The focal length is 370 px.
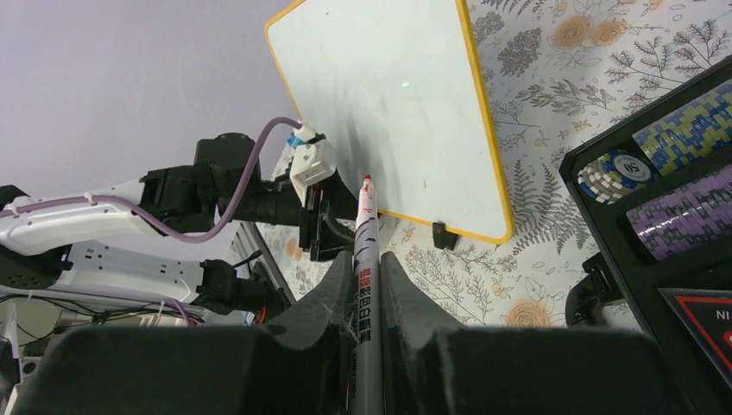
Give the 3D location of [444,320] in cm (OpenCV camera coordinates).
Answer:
(1.6, 2.3, 7.9)

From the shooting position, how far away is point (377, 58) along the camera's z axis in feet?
1.161

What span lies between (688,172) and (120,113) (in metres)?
0.921

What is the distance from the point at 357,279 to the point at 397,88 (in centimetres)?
26.5

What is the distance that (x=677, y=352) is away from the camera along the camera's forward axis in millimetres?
224

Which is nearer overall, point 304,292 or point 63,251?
point 63,251

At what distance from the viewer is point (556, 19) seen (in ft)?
1.387

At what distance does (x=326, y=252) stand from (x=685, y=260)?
1.198 ft

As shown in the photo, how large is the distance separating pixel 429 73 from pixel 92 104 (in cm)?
75.3

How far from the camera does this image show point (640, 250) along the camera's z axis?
0.838 ft

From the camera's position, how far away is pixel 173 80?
0.796 m

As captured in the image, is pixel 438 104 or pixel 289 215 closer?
pixel 438 104

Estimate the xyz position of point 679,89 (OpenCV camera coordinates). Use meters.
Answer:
(0.221, -0.087, 0.263)

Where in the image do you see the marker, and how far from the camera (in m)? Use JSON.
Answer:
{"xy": [366, 207], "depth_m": 0.166}

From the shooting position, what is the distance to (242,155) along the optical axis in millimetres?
421

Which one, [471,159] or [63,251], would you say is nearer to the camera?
[471,159]

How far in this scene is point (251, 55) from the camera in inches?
33.50

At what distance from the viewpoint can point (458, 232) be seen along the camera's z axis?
0.397m
